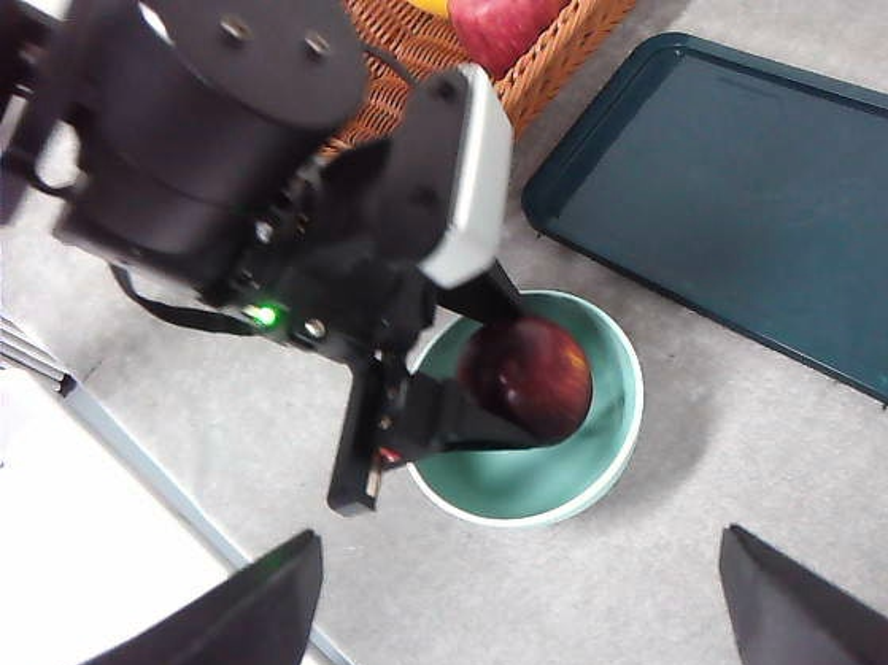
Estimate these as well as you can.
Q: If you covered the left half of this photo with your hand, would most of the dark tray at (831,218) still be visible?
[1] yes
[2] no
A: [1] yes
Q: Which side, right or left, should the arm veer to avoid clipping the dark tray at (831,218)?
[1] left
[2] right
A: [1] left
